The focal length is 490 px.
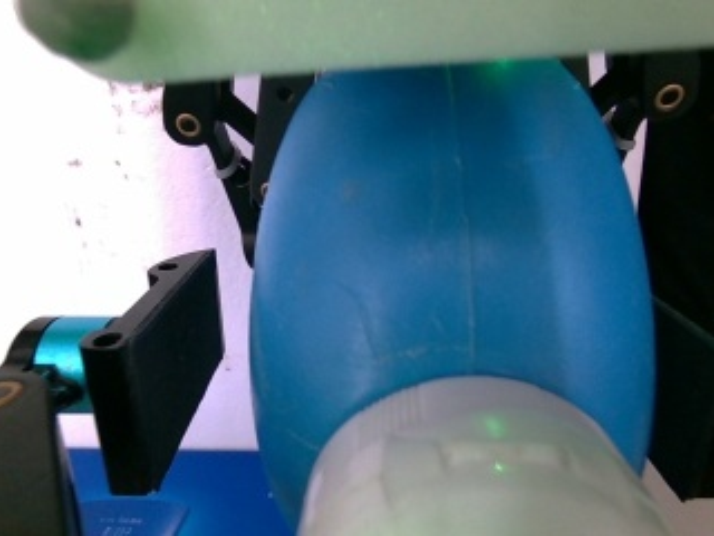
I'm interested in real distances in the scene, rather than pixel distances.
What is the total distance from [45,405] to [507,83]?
71 mm

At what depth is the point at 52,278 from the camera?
0.886ft

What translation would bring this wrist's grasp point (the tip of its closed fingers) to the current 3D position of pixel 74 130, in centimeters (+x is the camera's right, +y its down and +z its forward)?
(-15.4, -7.8, 13.3)

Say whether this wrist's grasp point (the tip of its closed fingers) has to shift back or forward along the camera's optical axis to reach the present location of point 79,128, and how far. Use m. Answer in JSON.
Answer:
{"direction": "forward", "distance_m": 0.132}

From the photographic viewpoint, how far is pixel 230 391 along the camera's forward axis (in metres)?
0.286

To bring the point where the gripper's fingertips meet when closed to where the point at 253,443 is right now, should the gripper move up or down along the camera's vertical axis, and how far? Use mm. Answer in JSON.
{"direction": "down", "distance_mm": 100}

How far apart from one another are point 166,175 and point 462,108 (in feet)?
0.734

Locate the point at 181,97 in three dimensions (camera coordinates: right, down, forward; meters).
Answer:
(-0.037, -0.036, 0.103)

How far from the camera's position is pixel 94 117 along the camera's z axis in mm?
244

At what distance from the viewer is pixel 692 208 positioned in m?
0.324

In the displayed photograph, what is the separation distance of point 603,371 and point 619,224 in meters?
0.019

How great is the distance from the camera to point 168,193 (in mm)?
253

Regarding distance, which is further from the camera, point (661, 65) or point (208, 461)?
point (208, 461)

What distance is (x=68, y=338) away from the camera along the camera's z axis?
0.079 metres

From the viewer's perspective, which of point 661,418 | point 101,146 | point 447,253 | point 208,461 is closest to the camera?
point 447,253

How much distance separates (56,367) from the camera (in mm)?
76

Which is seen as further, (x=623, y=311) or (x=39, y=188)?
(x=39, y=188)

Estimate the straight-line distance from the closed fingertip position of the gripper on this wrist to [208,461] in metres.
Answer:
0.231

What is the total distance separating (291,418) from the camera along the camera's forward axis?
0.062 metres

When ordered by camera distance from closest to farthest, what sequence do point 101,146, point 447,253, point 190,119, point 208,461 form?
point 447,253
point 190,119
point 101,146
point 208,461

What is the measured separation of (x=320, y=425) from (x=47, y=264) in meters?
0.268

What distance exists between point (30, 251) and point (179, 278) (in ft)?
0.751

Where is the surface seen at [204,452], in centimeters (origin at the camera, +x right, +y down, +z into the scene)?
(-9.5, 11.4, 29.8)

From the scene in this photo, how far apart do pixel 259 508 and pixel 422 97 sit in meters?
0.251

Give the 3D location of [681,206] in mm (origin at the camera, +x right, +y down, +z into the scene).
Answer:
(218, -41, 324)

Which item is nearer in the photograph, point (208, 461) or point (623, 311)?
point (623, 311)

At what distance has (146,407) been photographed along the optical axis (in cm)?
7.6
